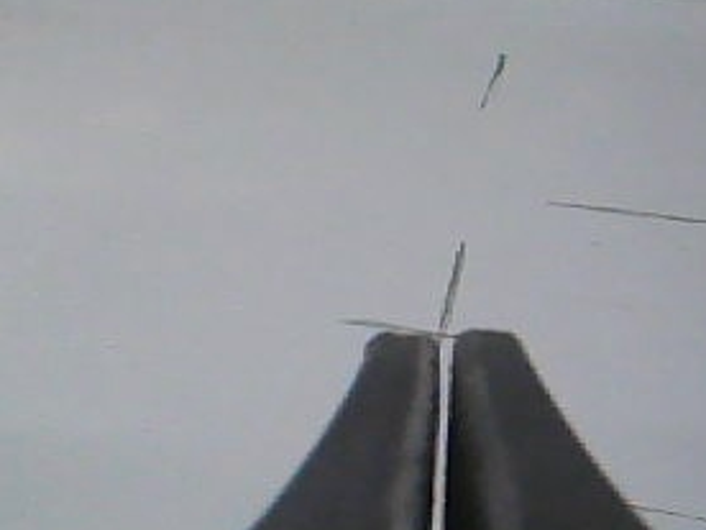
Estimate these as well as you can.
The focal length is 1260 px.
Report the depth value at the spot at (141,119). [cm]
Roughly 236.8 cm.
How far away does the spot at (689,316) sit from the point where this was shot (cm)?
It's roughly 180.8 cm from the lens.
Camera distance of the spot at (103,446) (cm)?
Estimated at 158.2 cm.
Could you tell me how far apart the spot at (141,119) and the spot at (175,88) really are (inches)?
About 6.0 in.
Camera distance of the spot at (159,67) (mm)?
Estimated at 2582 mm.
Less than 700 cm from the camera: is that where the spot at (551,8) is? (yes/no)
Yes
